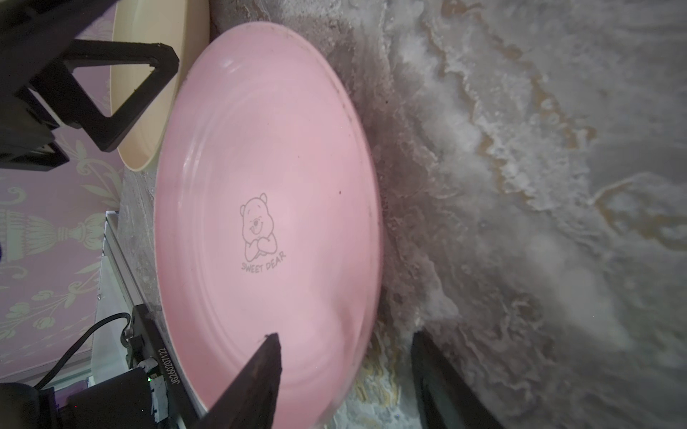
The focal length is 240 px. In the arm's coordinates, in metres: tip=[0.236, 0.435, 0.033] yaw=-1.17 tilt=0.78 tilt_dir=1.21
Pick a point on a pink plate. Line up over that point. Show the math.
Pink plate: pixel (268, 222)
Going straight down, the gripper lands at: (362, 335)
Offset right in the image ≈ -0.066 m
Offset up in the image ≈ 0.046 m
Image right, in the arm's axes = (cos(yaw), sin(yaw)) = (cos(-1.17), sin(-1.17)) = (0.390, -0.921)
Image up, in the arm's axes = (-sin(yaw), cos(yaw)) = (0.921, 0.390)
Move = offset right × image right + offset up × image up = -0.066 × (0.390, -0.921) + 0.046 × (0.921, 0.390) = (0.017, 0.079) m
Target = tip + move = (0.236, 0.435) + (0.017, 0.079) = (0.253, 0.514) m
Length of the move = √(0.017² + 0.079²) = 0.081 m
Lined up to begin with (within 0.02 m)? 0.081 ≥ 0.02, so no
